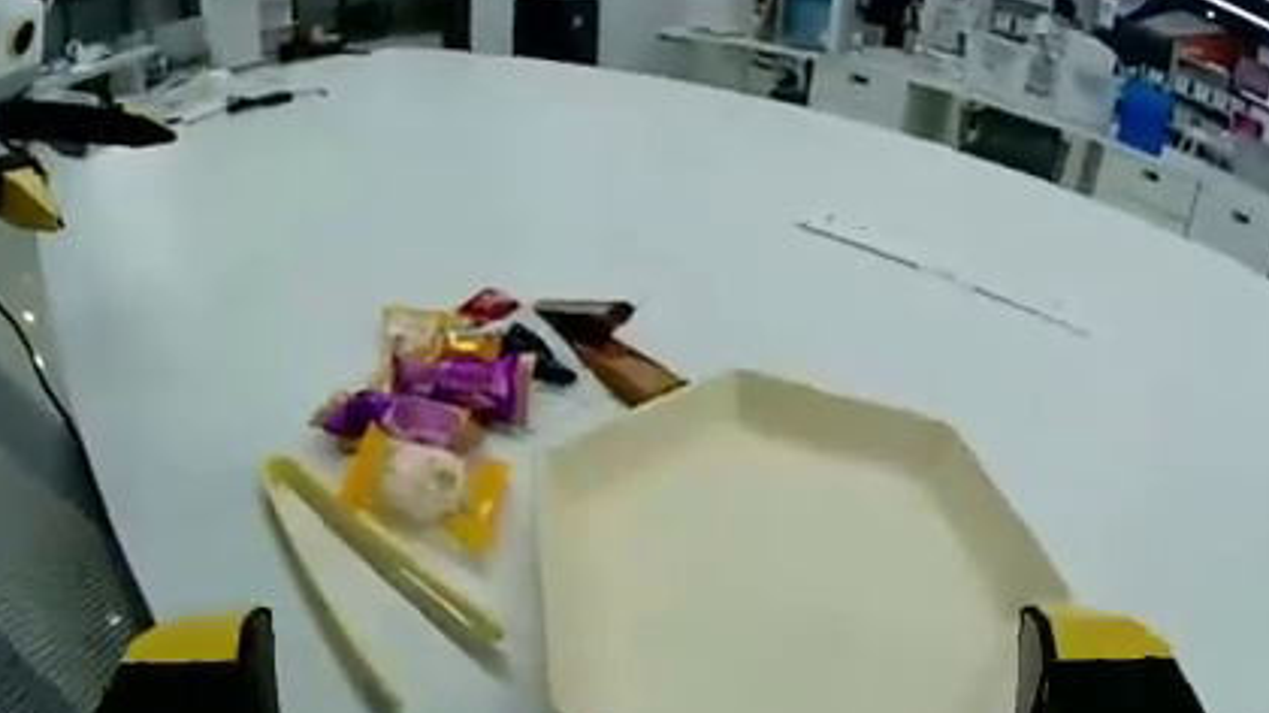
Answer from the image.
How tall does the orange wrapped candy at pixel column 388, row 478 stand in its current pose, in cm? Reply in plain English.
As it sits, the orange wrapped candy at pixel column 388, row 478 is 2.1 cm tall.
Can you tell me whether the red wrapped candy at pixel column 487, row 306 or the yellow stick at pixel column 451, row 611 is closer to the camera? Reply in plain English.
Checking the red wrapped candy at pixel column 487, row 306 against the yellow stick at pixel column 451, row 611, the one with less depth is the yellow stick.
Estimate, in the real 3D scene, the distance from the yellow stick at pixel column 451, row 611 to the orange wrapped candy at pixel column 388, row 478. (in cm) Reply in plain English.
The estimated distance from the orange wrapped candy at pixel column 388, row 478 to the yellow stick at pixel column 451, row 611 is 6.4 cm.
